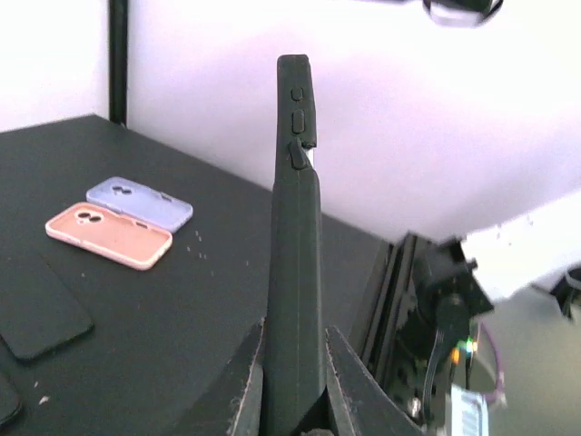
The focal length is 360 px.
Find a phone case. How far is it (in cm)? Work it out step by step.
Position in the image: (123, 240)
Opposite edges: (57, 215), (162, 254)
Size in the image = sqrt((162 - 57)^2 + (254 - 215)^2) = 112 px
Actual size ≈ 15.8 cm
Distance from the camera = focal length * actual size / size in the image = 360 * 15.8 / 112 = 50.8 cm
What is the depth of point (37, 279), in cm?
39.3
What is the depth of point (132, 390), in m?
0.327
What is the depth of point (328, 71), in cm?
65.5
